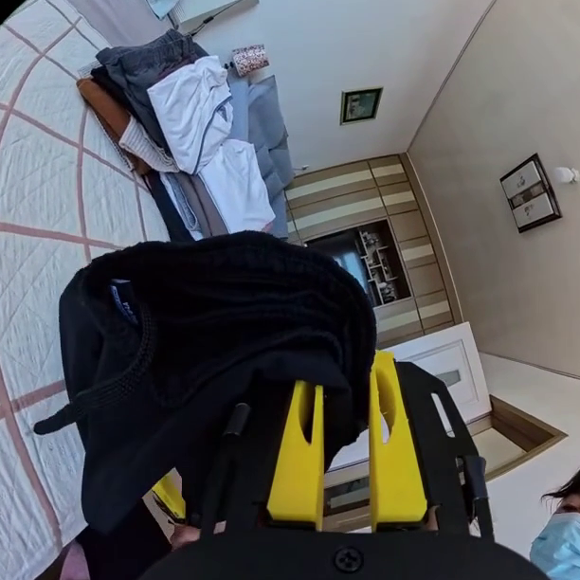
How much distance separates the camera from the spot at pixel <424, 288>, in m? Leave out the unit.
4.17
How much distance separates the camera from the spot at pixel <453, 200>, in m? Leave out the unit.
3.29
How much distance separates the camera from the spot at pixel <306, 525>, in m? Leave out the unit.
0.05
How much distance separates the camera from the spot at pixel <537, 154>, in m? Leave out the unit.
1.57
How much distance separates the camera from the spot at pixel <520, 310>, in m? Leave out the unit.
2.42
